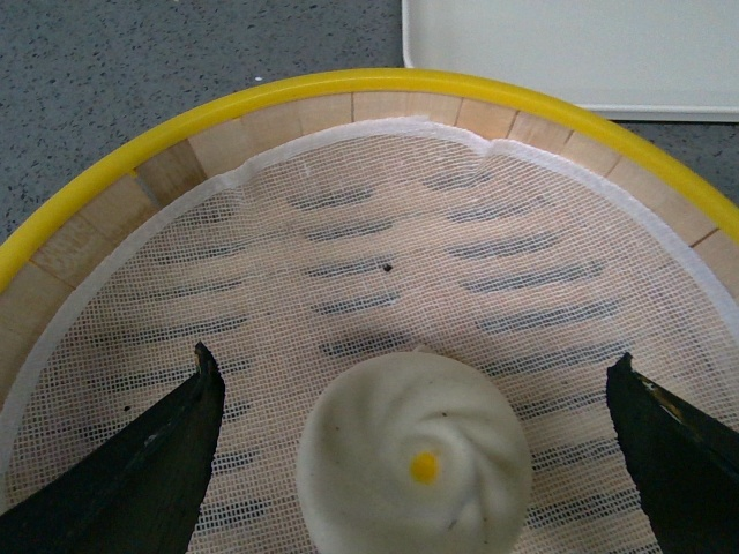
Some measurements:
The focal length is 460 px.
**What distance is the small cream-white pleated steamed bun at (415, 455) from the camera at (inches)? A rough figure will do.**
4 in

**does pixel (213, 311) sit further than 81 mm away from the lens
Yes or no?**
yes

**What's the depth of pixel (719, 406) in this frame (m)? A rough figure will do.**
0.13 m

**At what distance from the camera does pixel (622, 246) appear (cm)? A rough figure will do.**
15 cm

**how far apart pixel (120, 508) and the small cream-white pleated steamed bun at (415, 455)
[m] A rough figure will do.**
0.05 m

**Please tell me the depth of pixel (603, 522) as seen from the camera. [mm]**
122 mm

